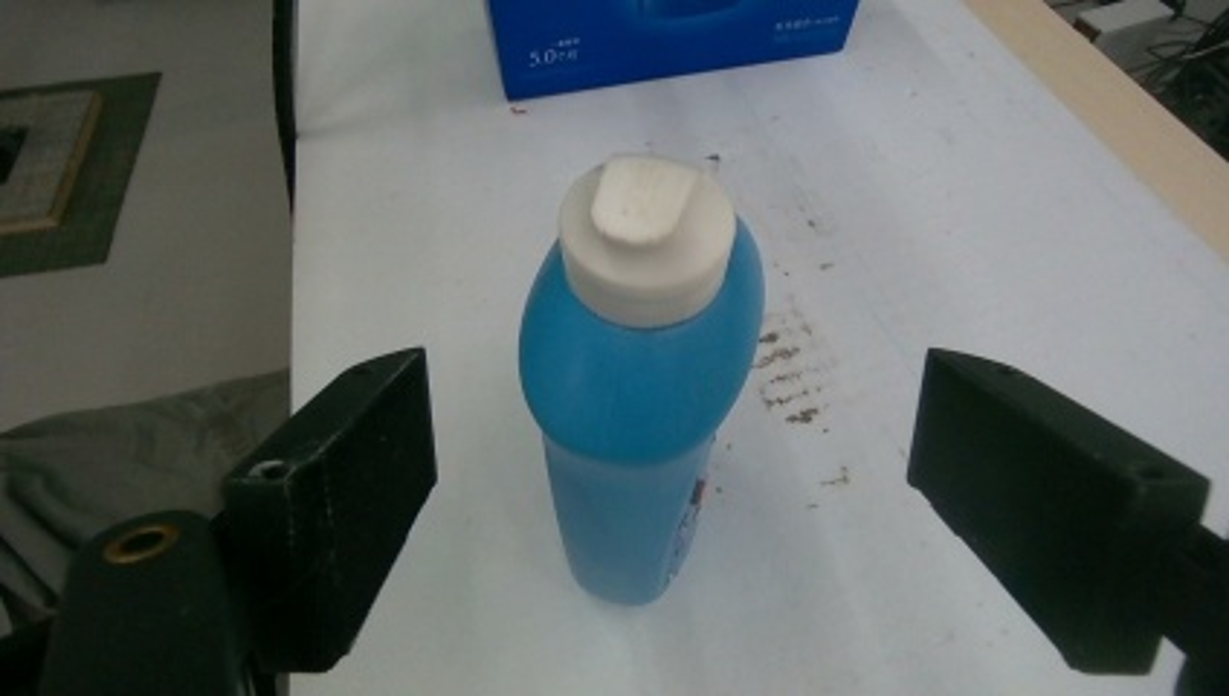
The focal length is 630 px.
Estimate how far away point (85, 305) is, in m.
1.137
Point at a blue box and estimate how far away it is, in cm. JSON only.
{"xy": [575, 44], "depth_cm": 39.7}
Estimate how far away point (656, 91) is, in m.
0.427
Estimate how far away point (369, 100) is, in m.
0.427
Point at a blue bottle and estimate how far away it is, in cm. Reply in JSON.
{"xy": [642, 320], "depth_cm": 11.6}
